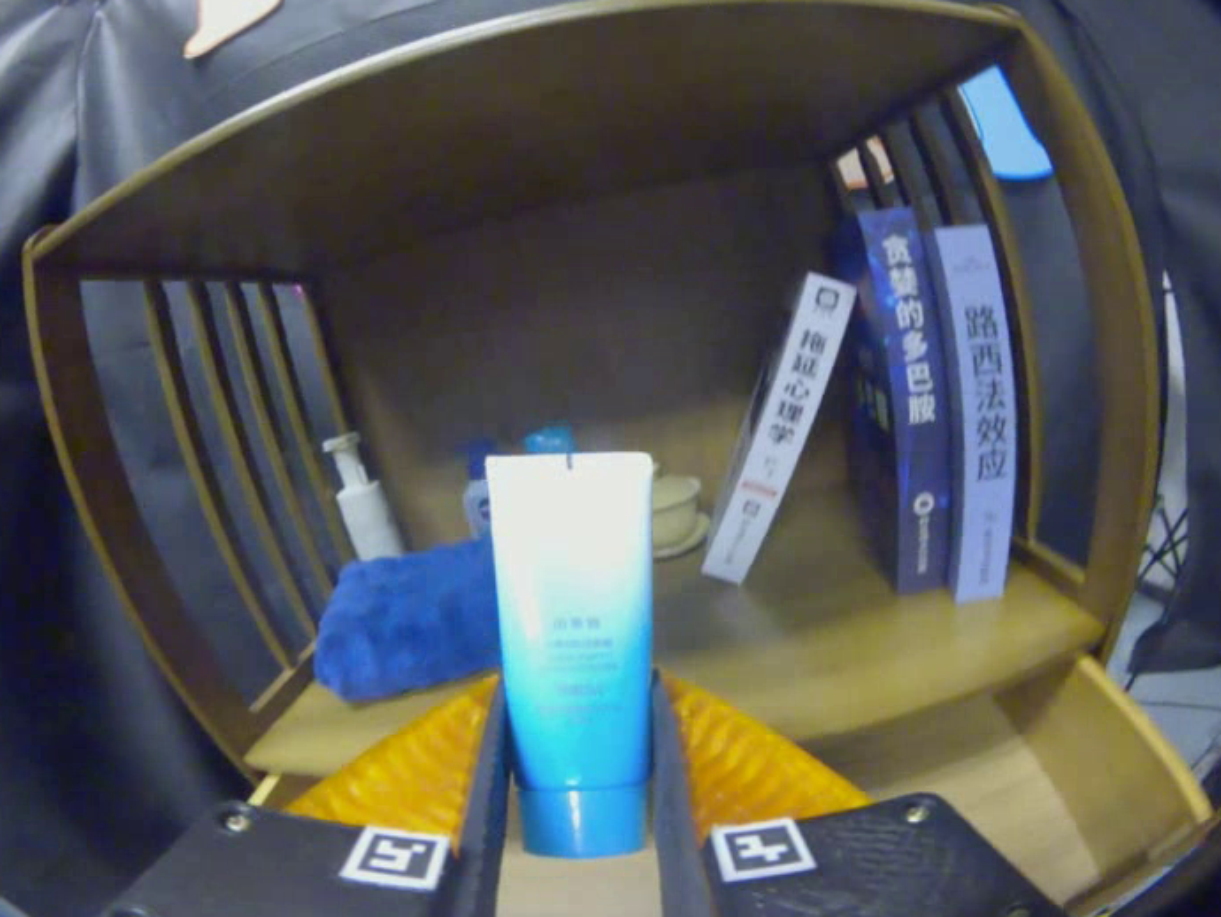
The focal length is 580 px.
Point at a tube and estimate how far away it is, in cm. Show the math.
Location: (570, 632)
Edges: (501, 648), (652, 648)
Size in pixels = 652 - 501 = 151 px
True size: about 3.2 cm
Distance = focal length * true size / size in pixels = 580 * 3.2 / 151 = 12.3 cm
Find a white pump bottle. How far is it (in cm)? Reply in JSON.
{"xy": [363, 501], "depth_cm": 49.2}
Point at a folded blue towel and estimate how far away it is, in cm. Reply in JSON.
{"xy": [407, 620], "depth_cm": 35.2}
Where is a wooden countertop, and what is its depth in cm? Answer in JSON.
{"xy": [852, 650], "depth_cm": 29.8}
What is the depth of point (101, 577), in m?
0.524
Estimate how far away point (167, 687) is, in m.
0.544
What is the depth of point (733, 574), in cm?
41.2
